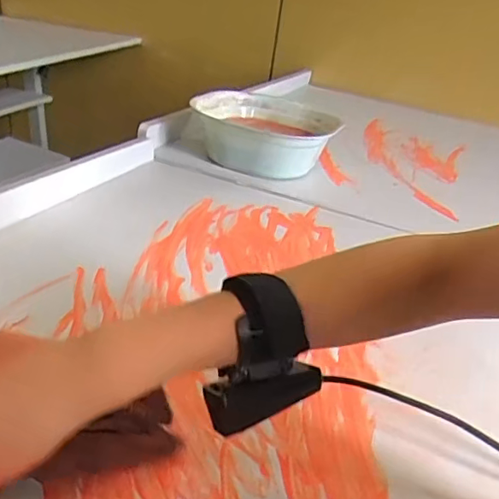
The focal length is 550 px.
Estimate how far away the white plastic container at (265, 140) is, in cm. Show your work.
Edges: (189, 101), (342, 127)
Real span ~ 25.2 cm
Span in the image = sqrt((342 - 189)**2 + (127 - 101)**2) = 155 px
Distance from the camera = focal length * real span / span in the image = 550 * 25.2 / 155 = 89.4 cm
